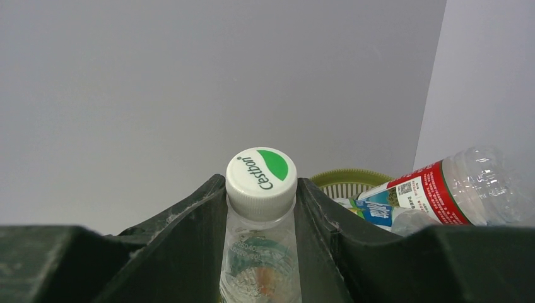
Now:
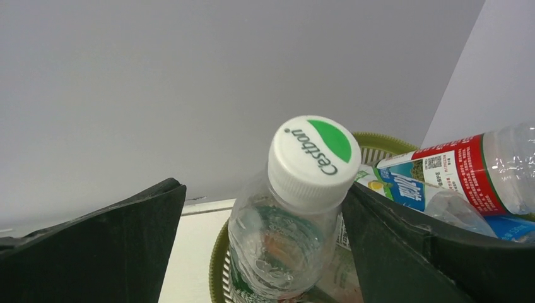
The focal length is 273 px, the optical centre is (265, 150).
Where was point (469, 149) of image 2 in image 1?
[432, 174]
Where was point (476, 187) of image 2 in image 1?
[443, 206]
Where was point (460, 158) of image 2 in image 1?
[426, 181]
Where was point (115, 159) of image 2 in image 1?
[117, 212]
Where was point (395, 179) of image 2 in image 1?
[368, 205]
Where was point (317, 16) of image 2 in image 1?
[296, 73]
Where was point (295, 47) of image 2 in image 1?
[280, 99]
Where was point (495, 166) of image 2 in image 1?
[455, 187]
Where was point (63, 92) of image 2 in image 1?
[73, 150]
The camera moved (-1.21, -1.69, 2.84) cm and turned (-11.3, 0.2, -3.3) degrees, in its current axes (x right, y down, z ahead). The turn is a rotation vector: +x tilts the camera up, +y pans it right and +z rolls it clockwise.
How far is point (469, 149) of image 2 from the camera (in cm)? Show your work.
Match in image 1: (432, 174)
Lens distortion: small
Corrected for the turn = (432, 174) rotated by (11.3, -0.2, 3.3) degrees = (430, 130)
Parallax in x = 430 - 469 = -39 px
Pixels from centre = 430 - 265 = 165 px
Depth = (focal length * move right - pixels from centre * move ahead) / parallax = (273 * (-1.21) - 165 * 2.84) / (-39) = (-330.33 - 468.6) / (-39) = -798.93 / (-39) = 20.5 cm
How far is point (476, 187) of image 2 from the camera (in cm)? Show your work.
Match in image 1: (443, 206)
Lens distortion: small
Corrected for the turn = (443, 206) rotated by (11.3, -0.2, 3.3) degrees = (436, 161)
Parallax in x = 436 - 476 = -40 px
Pixels from centre = 436 - 265 = 171 px
Depth = (focal length * move right - pixels from centre * move ahead) / parallax = (273 * (-1.21) - 171 * 2.84) / (-40) = (-330.33 - 485.64) / (-40) = -815.97 / (-40) = 20.4 cm
